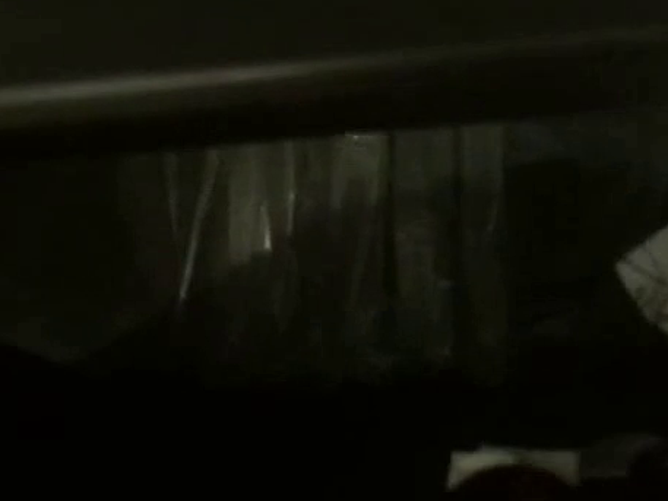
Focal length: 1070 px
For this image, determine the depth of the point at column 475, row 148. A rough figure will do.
491 millimeters.
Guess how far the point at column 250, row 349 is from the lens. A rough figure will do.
454 millimeters.
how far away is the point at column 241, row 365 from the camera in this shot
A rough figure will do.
456 millimeters.
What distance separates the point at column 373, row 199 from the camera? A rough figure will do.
483 millimeters.
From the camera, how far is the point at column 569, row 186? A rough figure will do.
484 millimeters.
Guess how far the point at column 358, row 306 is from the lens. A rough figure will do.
488 millimeters.
